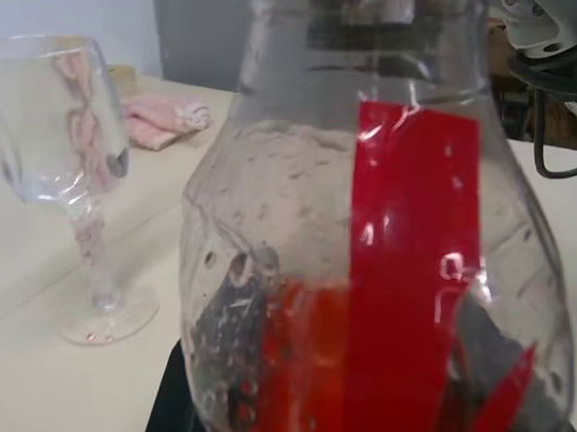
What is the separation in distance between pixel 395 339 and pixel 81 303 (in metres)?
0.294

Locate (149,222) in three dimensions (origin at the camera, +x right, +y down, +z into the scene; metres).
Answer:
(-0.130, 0.007, 0.401)

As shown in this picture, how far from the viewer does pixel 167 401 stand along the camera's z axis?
0.261ft

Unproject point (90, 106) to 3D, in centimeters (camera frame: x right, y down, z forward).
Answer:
(-10.3, -5.7, 22.4)

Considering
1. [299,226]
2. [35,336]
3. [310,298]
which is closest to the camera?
[310,298]

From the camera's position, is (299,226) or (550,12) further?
(550,12)

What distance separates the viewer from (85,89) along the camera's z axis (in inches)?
8.65

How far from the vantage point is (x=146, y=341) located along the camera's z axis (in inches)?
10.97

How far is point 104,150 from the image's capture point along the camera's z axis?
238 millimetres

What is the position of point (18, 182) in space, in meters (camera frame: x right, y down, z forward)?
(-0.137, -0.017, 0.219)

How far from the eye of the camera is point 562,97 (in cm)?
22.3

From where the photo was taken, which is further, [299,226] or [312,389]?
[299,226]

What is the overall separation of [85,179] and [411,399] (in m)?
0.216

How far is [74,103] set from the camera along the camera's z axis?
0.218 metres

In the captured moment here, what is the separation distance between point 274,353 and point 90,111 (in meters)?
0.194

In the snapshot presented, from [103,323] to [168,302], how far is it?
0.149 ft

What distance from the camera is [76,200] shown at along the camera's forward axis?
0.240 meters

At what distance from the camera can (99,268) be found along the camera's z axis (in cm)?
29.2

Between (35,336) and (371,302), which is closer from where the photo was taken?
(371,302)

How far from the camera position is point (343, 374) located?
74 mm

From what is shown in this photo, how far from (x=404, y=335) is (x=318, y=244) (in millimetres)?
52

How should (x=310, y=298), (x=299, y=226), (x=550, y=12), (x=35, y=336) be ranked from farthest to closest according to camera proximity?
1. (x=35, y=336)
2. (x=550, y=12)
3. (x=299, y=226)
4. (x=310, y=298)

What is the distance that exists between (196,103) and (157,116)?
0.218 feet
